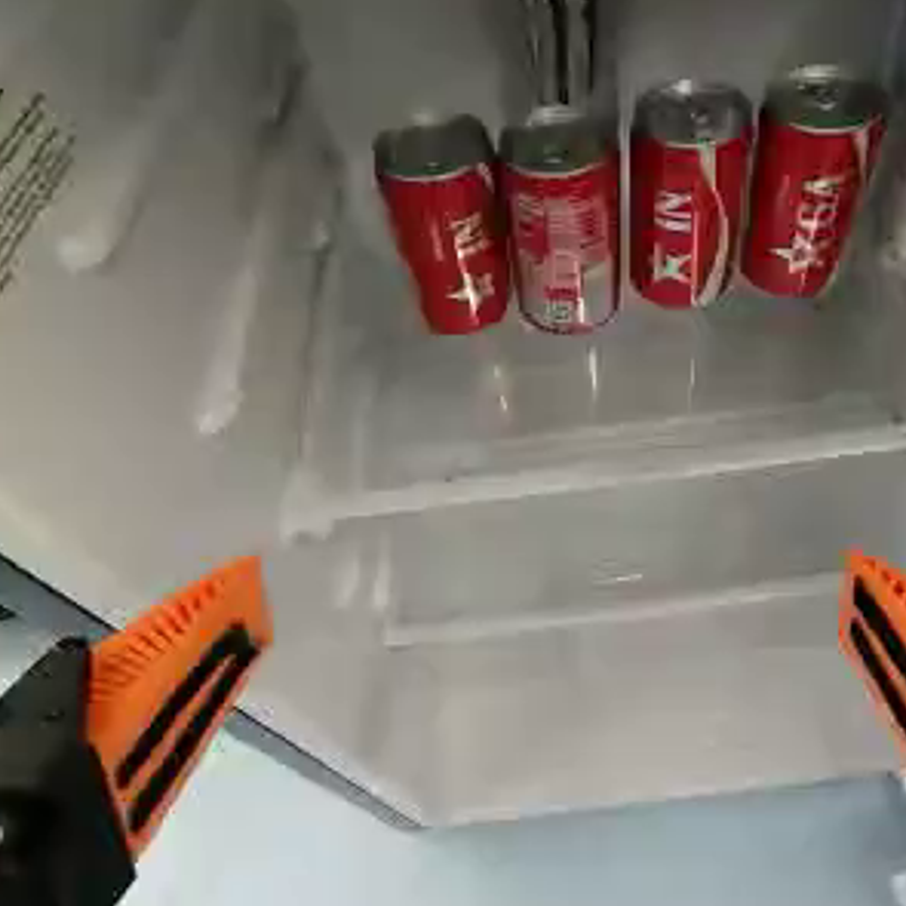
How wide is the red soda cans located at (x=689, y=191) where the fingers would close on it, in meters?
0.056
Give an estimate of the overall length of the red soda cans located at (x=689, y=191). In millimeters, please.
110
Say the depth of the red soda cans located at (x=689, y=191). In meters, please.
0.345
